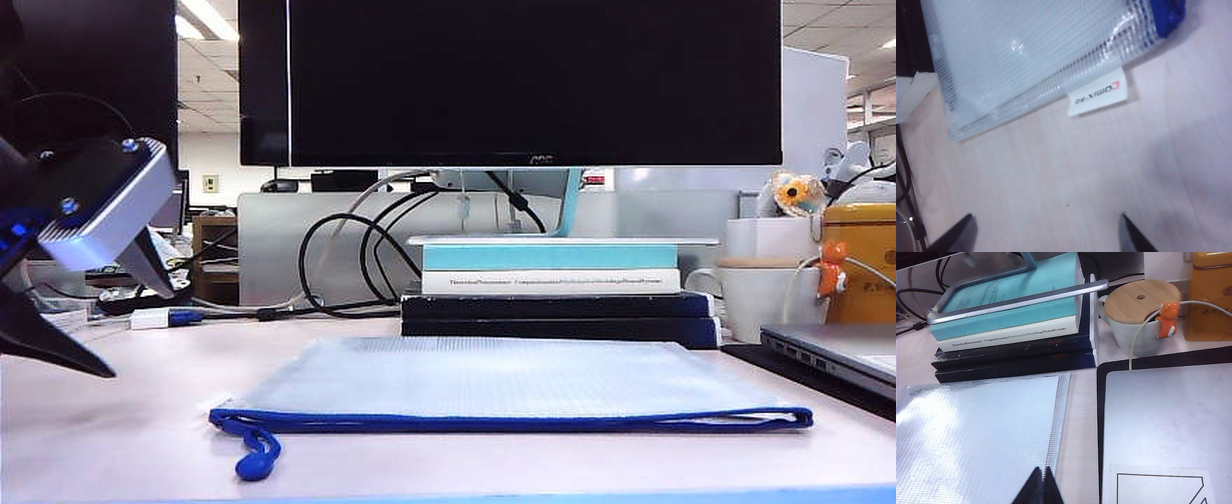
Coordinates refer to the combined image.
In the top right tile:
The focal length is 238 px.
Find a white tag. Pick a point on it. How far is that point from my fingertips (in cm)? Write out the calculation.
Where the fingertips would meet: at (1044, 222), depth ~ 9.5 cm
White tag: at (1098, 97), depth ~ 12.9 cm
Ahead = object depth - fingertip depth = 12.9 - 9.5 = 3.4 cm
Right of the fingertips ~ 2.5 cm
Down from the fingertips ~ -5.3 cm
Total distance = sqrt(ahead**2 + right**2 + down**2) = sqrt(3.4**2 + 2.5**2 + (-5.3)**2) = 6.8 cm
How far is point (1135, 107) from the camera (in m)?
0.116
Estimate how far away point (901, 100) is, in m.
0.308
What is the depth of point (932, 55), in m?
0.264
